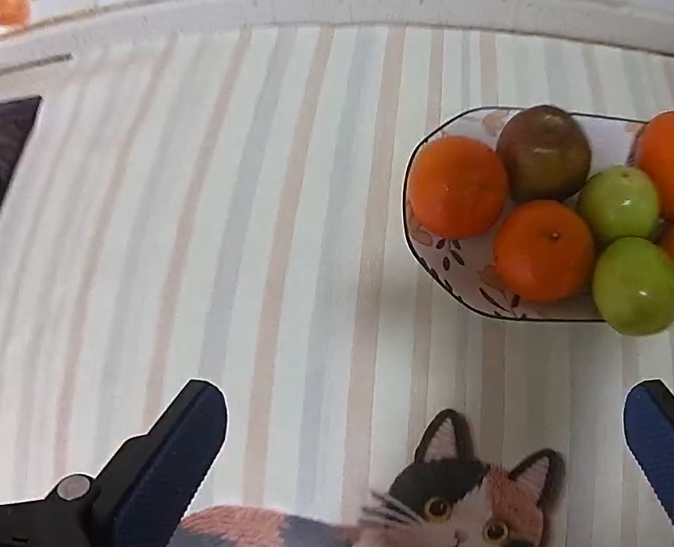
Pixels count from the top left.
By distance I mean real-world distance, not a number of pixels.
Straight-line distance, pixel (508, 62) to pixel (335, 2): 0.16 meters.
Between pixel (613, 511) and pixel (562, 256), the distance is 0.17 meters.
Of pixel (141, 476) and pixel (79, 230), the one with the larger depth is pixel (79, 230).
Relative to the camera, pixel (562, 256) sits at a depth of 0.25 meters.
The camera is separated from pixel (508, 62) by 0.37 meters.
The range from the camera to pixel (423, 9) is 0.37 meters.
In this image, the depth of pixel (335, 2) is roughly 0.38 meters.
